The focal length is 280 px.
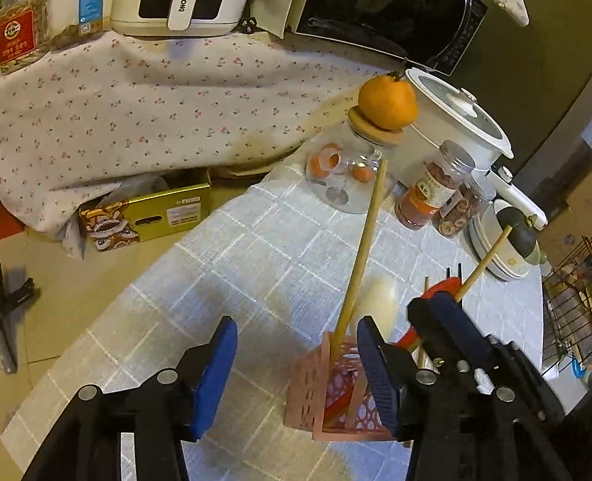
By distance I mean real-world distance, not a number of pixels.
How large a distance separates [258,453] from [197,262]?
21.0 centimetres

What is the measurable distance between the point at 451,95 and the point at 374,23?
0.189m

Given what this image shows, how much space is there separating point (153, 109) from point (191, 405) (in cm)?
48.3

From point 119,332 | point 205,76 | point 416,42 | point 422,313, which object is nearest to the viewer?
point 422,313

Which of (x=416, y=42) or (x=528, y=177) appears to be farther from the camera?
(x=528, y=177)

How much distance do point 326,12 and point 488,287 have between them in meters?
0.539

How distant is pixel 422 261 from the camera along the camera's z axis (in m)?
0.395

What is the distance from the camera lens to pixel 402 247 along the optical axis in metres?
0.399

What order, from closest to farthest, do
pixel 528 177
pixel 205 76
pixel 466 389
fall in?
pixel 466 389, pixel 205 76, pixel 528 177

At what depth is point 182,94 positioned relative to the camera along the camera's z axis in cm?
41.3

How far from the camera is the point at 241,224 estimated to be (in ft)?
1.134

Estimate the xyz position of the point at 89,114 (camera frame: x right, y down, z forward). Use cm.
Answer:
(-33.8, -21.3, 33.7)

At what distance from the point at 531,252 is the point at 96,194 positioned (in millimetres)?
819

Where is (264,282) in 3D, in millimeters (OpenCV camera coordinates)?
(-35, 47, 310)

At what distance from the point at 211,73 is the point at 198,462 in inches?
20.70

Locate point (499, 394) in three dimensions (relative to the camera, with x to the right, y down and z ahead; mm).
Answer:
(65, 48, 61)

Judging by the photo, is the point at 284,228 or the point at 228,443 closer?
the point at 228,443

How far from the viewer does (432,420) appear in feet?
0.188

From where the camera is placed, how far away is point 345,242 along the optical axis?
0.375 meters

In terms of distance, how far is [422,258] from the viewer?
1.305ft

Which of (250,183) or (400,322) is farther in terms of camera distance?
(250,183)

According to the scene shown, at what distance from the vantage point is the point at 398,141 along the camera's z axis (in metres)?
0.338

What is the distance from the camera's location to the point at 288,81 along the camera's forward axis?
483 millimetres
